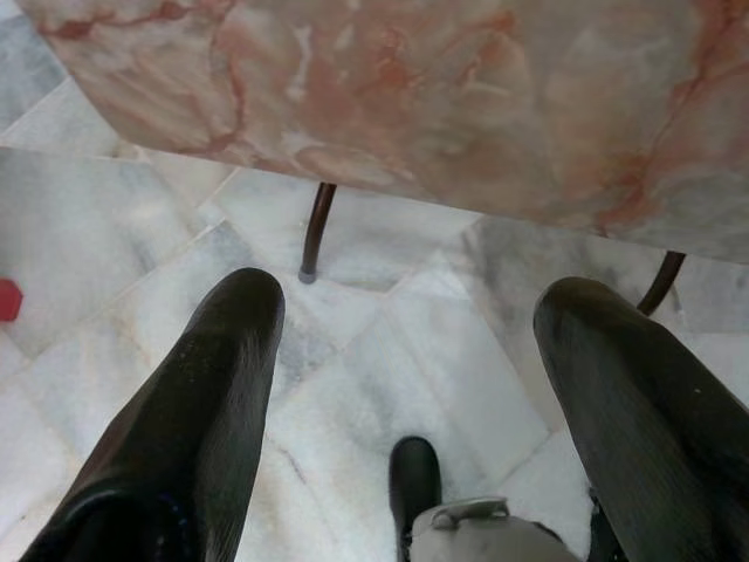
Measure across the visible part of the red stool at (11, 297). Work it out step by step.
Real span ~ 5.6 cm
Edges: (11, 281), (11, 320)
Span in pixels = 320 - 281 = 39 px
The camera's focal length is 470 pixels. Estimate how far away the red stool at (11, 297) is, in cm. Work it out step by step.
Depth = focal length * real span / span in pixels = 470 * 5.6 / 39 = 67.5 cm
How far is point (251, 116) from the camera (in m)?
0.401
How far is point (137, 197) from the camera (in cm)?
72.0
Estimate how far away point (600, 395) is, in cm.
7.9
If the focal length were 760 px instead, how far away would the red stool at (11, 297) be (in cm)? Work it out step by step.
Depth = focal length * real span / span in pixels = 760 * 5.6 / 39 = 109.1 cm
